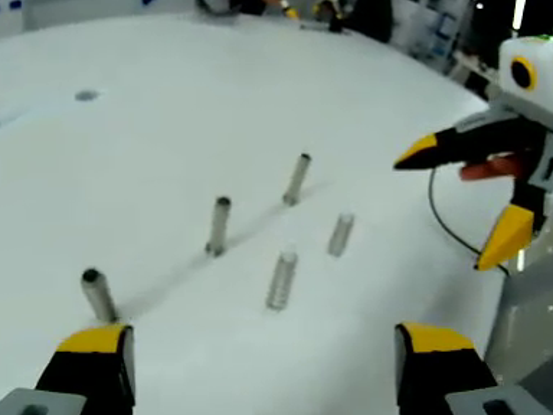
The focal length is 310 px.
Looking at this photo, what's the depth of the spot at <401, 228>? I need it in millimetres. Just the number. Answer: 337
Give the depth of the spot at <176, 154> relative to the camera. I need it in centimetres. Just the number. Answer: 33.0
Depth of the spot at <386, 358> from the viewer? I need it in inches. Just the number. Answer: 8.5
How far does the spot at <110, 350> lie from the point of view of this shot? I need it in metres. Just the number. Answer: 0.078
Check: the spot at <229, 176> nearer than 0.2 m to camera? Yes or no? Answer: No
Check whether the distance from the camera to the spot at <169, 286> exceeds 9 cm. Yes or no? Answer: Yes
